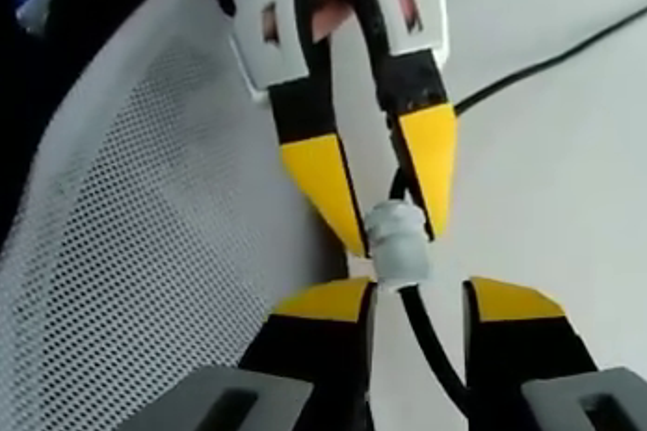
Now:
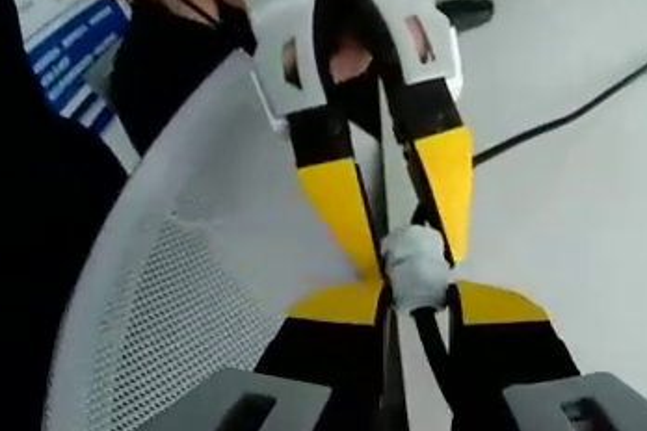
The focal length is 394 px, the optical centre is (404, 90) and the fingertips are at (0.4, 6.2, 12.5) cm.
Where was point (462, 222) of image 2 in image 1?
[444, 199]
